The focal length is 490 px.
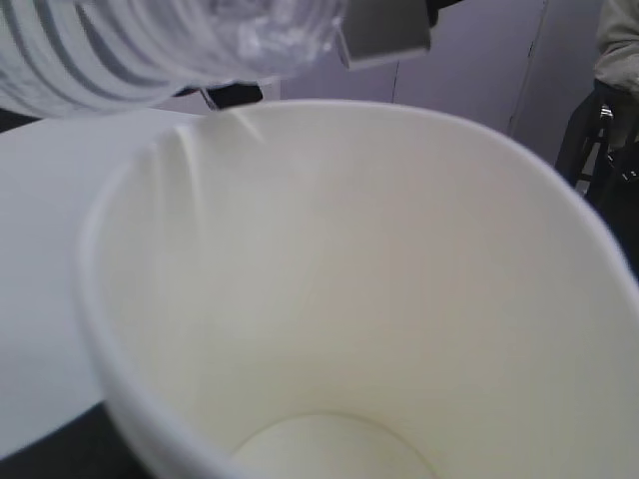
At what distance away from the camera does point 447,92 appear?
1394mm

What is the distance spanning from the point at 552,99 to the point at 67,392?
1394 millimetres

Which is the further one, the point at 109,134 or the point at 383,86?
the point at 383,86

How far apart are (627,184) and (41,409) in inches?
37.79

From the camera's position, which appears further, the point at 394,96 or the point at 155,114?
the point at 394,96

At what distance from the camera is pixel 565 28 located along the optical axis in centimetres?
124.5

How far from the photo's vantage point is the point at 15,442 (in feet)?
0.761

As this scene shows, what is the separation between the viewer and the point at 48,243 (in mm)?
369

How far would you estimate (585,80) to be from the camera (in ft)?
4.253

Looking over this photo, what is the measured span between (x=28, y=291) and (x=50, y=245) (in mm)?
54

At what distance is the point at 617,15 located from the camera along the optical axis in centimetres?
85.6

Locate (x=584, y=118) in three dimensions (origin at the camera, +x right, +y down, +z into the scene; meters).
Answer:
(0.511, -0.202, 0.955)

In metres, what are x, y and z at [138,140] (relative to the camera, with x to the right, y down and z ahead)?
(-0.202, -0.093, 0.550)

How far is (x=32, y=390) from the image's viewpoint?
0.258 metres

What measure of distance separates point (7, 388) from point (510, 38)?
134.8 centimetres

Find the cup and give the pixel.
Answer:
[151,51]

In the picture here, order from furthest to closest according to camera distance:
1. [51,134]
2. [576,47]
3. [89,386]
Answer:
[576,47]
[51,134]
[89,386]

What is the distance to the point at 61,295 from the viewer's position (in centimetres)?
32.2
